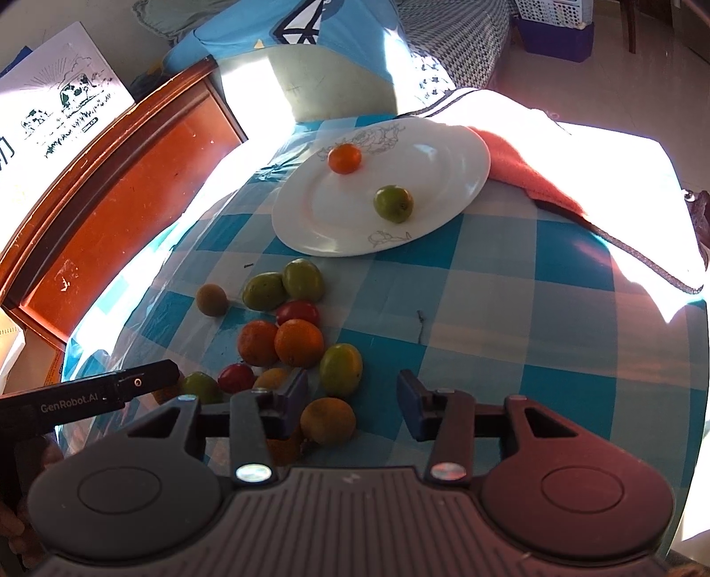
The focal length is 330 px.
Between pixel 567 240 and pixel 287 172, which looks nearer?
pixel 567 240

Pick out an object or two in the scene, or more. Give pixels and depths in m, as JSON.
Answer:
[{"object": "yellow-orange fruit", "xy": [327, 420], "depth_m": 0.156}, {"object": "blue cover", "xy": [353, 31], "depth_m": 0.296}, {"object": "green fruit", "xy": [393, 203], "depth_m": 0.226}, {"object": "orange cloth", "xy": [528, 173], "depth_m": 0.207}, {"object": "white plate", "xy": [444, 178], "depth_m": 0.251}]

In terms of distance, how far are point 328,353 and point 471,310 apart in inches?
3.45

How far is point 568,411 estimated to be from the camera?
134 millimetres

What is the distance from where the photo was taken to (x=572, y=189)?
0.194 meters

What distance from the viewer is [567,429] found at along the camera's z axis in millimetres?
65

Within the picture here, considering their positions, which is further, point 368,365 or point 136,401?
point 136,401

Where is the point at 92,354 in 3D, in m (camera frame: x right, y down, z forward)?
(-0.329, 0.071, 0.324)

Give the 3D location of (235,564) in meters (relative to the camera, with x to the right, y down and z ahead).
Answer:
(-0.016, 0.038, 0.033)

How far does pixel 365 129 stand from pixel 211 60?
312 millimetres

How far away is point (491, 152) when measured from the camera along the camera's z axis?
0.238 meters

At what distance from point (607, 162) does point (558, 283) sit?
155mm

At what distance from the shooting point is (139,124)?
331 mm

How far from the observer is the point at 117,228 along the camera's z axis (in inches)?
14.05

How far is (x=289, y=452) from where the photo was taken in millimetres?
159

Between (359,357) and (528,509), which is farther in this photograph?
(359,357)

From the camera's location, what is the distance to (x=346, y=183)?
0.302m

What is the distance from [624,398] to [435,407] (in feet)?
0.408
